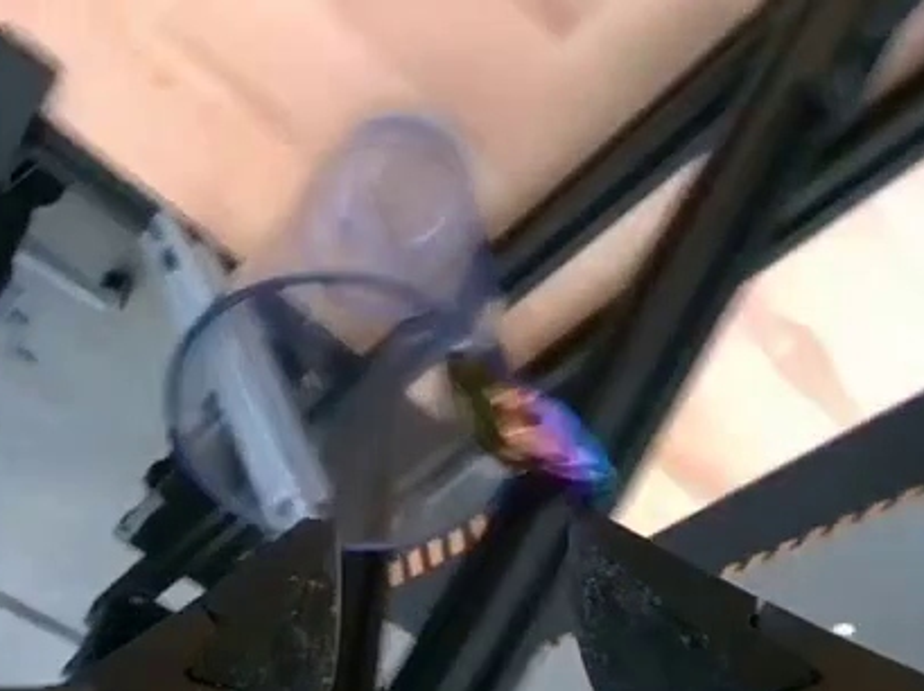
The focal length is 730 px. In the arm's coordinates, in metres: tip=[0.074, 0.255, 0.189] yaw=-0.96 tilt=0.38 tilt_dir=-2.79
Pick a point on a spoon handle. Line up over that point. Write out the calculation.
Spoon handle: pixel (547, 441)
Going straight down, the gripper lands at: (485, 88)
Offset right in the image ≈ 0.017 m
Offset up in the image ≈ -0.021 m
Image right, in the arm's axes = (cos(yaw), sin(yaw)) = (cos(-0.96), sin(-0.96)) = (0.574, -0.819)
Image up, in the arm's axes = (-sin(yaw), cos(yaw)) = (0.819, 0.574)
Move = offset right × image right + offset up × image up = 0.017 × (0.574, -0.819) + (-0.021) × (0.819, 0.574) = (-0.007, -0.026) m
New position = tip + move = (0.074, 0.255) + (-0.007, -0.026) = (0.067, 0.229) m
Distance to move = √((-0.007)² + (-0.026)²) = 0.027 m
Lined up to begin with (within 0.02 m)? 0.027 ≥ 0.02, so no
